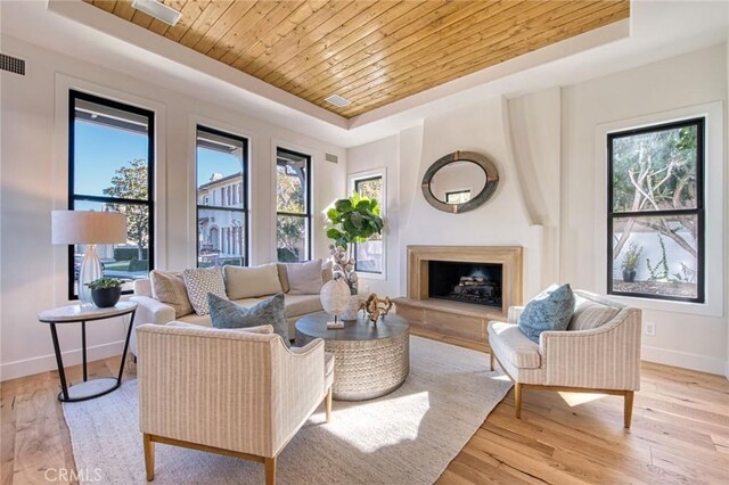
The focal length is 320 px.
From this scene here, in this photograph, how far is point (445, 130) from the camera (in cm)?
436

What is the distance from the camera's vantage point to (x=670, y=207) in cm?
311

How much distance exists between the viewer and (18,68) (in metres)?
2.79

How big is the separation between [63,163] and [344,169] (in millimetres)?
3937

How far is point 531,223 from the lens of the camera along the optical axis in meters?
3.68

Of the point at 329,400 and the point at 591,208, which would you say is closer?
the point at 329,400

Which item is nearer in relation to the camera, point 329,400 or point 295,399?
point 295,399

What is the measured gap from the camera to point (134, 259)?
11.6 feet

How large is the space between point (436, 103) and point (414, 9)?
1569mm

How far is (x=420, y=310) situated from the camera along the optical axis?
4312 mm

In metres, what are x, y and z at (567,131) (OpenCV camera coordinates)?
(2.33, -1.27, 3.61)

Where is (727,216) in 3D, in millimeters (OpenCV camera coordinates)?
(3205, -226, 2789)

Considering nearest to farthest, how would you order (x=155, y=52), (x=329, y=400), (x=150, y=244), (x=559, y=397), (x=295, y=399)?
1. (x=295, y=399)
2. (x=329, y=400)
3. (x=559, y=397)
4. (x=155, y=52)
5. (x=150, y=244)

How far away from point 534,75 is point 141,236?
4698 millimetres

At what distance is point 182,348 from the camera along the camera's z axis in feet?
4.62

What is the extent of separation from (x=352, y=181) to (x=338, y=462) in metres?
4.87

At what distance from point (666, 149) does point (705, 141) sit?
265mm

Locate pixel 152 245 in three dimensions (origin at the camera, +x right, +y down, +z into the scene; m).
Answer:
(-2.46, 0.03, 3.66)

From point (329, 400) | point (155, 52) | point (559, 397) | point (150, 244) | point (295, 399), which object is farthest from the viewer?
point (150, 244)

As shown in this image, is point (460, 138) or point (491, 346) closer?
point (491, 346)

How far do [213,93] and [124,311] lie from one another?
8.70ft

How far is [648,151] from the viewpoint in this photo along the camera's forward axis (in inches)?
127

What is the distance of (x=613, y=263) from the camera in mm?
3391
